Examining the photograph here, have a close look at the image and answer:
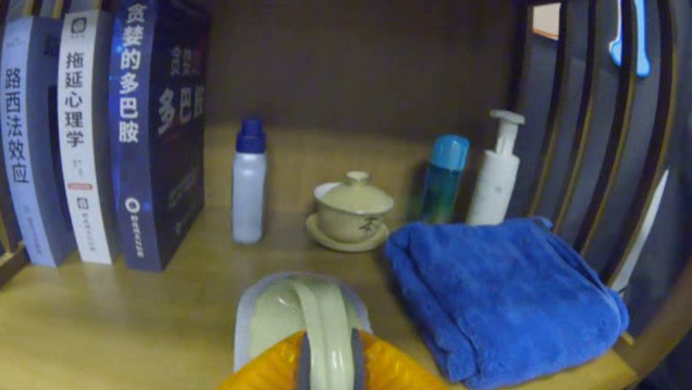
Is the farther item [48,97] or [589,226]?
[589,226]

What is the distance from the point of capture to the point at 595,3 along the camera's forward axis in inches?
10.12

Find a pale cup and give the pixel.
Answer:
[310, 319]

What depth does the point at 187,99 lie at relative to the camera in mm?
314

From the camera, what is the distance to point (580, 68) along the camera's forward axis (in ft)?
1.00

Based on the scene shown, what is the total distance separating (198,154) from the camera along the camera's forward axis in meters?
0.38

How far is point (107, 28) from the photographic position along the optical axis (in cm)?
20.1

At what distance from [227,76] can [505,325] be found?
1.262 ft

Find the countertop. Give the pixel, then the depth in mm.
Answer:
(99, 340), 184 mm

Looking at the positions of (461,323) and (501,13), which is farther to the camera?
(501,13)

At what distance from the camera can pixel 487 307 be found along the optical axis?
208 millimetres

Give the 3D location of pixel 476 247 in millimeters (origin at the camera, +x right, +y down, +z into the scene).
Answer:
(110, 51, 285)

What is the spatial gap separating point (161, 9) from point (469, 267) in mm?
322

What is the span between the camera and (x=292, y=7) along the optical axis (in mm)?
351

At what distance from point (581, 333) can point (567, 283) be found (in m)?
0.06

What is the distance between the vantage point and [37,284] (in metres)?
0.21

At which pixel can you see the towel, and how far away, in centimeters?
(502, 297), 22.0 centimeters

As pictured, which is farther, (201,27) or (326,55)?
(326,55)

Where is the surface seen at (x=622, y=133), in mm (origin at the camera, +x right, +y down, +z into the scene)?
(252, -65, 247)

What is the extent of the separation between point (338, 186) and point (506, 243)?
178 millimetres
